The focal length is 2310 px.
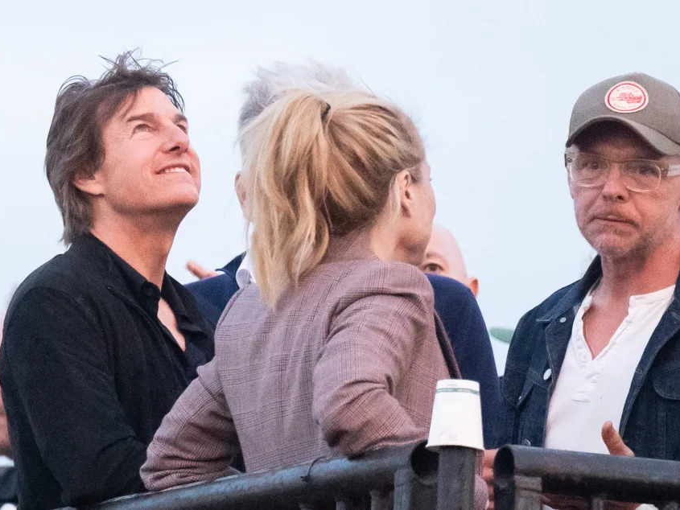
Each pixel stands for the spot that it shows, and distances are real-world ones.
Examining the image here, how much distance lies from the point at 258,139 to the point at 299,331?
57 centimetres

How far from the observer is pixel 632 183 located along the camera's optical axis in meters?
7.78

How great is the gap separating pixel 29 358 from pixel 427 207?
4.68ft

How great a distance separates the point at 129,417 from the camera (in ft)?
22.0

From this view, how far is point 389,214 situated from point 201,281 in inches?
168

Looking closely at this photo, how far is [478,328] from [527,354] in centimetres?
125

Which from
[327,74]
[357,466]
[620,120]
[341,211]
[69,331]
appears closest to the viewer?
[357,466]

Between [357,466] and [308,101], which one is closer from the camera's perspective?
[357,466]

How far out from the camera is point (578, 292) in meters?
8.34

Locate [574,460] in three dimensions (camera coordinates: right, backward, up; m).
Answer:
(0.41, -4.10, -0.36)

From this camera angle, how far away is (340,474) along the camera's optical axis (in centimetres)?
437

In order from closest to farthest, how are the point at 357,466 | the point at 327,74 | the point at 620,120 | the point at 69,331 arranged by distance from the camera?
the point at 357,466 → the point at 69,331 → the point at 620,120 → the point at 327,74

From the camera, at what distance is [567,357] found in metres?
7.95

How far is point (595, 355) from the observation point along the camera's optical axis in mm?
7757

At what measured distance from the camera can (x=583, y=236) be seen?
8.05 metres

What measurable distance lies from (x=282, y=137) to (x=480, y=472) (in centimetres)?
115

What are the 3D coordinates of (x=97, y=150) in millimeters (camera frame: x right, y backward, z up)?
(-861, -8231, 373)

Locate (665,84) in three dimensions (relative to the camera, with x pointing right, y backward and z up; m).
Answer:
(1.14, -8.10, 0.60)

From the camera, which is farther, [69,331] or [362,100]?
[69,331]

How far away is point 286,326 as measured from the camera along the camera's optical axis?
17.1 feet

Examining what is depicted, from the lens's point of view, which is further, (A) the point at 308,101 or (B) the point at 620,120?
(B) the point at 620,120

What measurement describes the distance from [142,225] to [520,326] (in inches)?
61.9

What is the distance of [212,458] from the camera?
18.0ft
